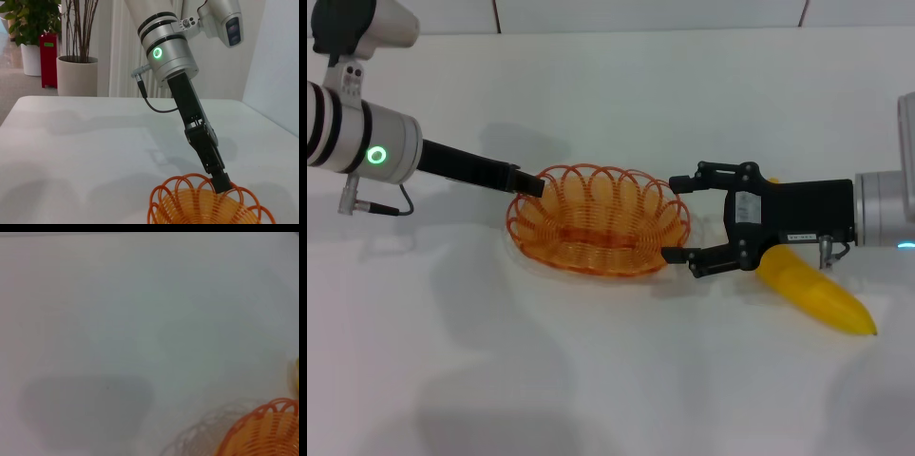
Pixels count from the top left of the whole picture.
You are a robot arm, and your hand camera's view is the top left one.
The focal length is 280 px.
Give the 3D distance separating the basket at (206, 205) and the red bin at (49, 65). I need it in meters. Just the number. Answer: 3.3
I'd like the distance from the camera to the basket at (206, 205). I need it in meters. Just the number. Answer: 0.3
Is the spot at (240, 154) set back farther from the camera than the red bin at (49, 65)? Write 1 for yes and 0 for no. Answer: 0
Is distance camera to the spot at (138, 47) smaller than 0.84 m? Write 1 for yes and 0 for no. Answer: 0
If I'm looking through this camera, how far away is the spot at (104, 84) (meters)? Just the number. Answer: 2.3
